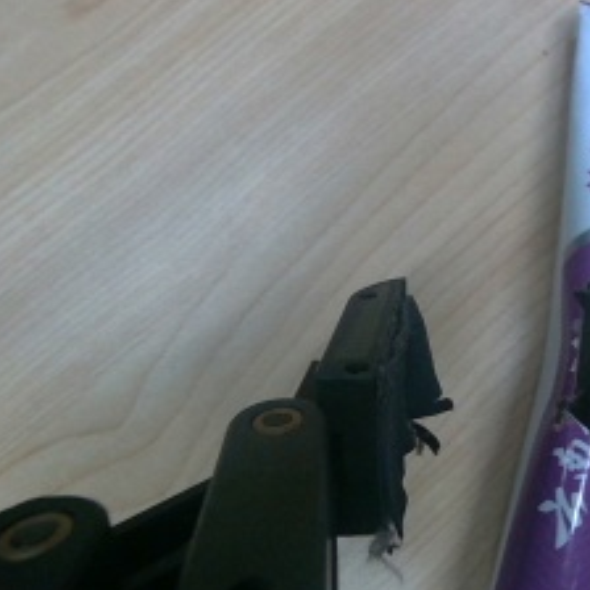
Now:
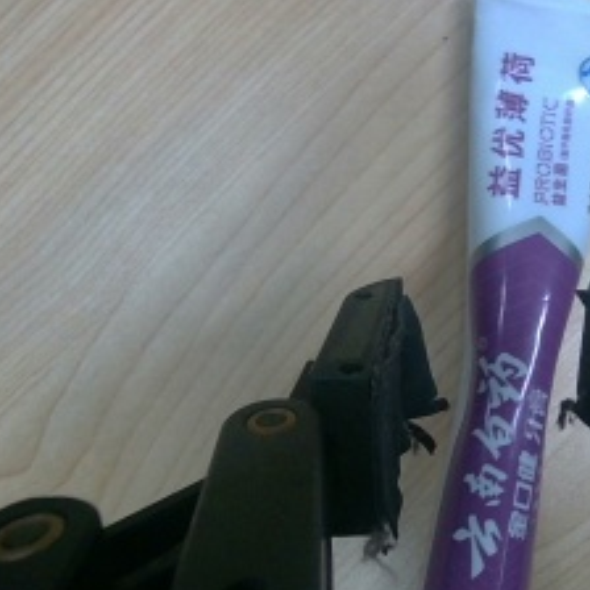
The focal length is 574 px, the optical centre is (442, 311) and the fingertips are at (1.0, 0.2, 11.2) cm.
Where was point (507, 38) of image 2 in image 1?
out of view
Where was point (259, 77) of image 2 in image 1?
[372, 76]
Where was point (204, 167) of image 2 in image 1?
[314, 154]
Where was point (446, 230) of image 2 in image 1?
[537, 225]
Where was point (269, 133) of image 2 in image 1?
[377, 127]
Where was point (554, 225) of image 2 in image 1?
out of view
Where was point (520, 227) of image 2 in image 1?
out of view
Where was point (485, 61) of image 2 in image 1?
[588, 73]
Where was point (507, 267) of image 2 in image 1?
out of view
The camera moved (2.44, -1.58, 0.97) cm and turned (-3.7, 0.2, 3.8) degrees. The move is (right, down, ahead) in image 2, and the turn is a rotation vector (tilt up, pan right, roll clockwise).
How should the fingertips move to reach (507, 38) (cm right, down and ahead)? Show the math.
Match in image 1: out of view, so can't triangulate
Estimated depth ≈ 14.5 cm
Right of the camera = (x − centre x) × depth / focal length = (507 − 442) × 14.5 / 574 = 1.6 cm
Down from the camera = (y − centre y) × depth / focal length = (38 − 311) × 14.5 / 574 = -6.9 cm
Offset = (right, down, depth) − fingertips = (1.6, -6.9, 14.5) − (1.0, 0.2, 11.2) = (0.6, -7.1, 3.3) cm
Would the fingertips close on that exact spot? no
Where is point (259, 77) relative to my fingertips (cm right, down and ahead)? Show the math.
Match in image 1: (372, 76)
Lens distortion: small
Without the rotation = (372, 76) rotated by (3.7, -0.2, -3.8) degrees = (351, 37)
Disparity in x = 351 − 259 = 92 px
Pixels from centre = 351 − 442 = -91 px
Depth = (focal length × move right − pixels from centre × move ahead) / disparity = (574 × 2.44 − (-91) × 0.97) / 92 = (1400.56 − (-88.27)) / 92 = 1488.83 / 92 = 16.2 cm
Right of the camera = (x − centre x) × depth / focal length = (259 − 442) × 16.2 / 574 = -5.2 cm
Down from the camera = (y − centre y) × depth / focal length = (77 − 311) × 16.2 / 574 = -6.6 cm
Offset = (right, down, depth) − fingertips = (-5.2, -6.6, 16.2) − (1.0, 0.2, 11.2) = (-6.2, -6.8, 5.0) cm
Would the fingertips close on that exact spot? no
